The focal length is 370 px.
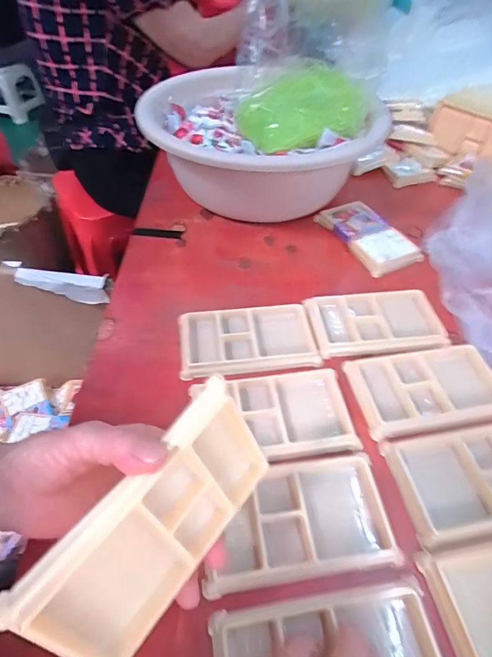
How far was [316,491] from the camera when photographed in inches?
11.43

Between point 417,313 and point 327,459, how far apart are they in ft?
0.740

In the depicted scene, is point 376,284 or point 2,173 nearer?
point 376,284

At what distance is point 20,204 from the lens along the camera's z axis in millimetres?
1394

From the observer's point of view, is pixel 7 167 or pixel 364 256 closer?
pixel 364 256

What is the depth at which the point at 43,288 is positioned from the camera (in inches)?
21.24

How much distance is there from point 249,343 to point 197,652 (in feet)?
0.809

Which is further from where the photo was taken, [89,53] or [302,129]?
[89,53]

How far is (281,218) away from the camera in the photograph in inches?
20.57

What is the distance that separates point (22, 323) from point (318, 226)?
1.725 feet

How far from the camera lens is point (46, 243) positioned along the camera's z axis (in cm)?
118.8

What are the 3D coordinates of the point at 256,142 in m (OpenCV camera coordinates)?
(0.013, -0.229, 0.454)

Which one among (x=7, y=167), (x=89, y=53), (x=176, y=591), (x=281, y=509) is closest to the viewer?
(x=176, y=591)

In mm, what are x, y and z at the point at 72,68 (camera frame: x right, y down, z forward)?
(-357, -535, 756)

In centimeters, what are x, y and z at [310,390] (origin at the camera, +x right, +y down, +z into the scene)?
(6.0, 5.7, 34.1)

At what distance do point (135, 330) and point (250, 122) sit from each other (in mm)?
308

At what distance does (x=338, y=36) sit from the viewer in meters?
0.579

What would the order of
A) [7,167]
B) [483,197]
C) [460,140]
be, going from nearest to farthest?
[483,197] < [460,140] < [7,167]

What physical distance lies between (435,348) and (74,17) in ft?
2.841

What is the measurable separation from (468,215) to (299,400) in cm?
31.4

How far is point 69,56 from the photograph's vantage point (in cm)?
75.5

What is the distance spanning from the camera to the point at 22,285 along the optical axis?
0.550 meters

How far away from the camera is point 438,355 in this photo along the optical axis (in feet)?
1.208
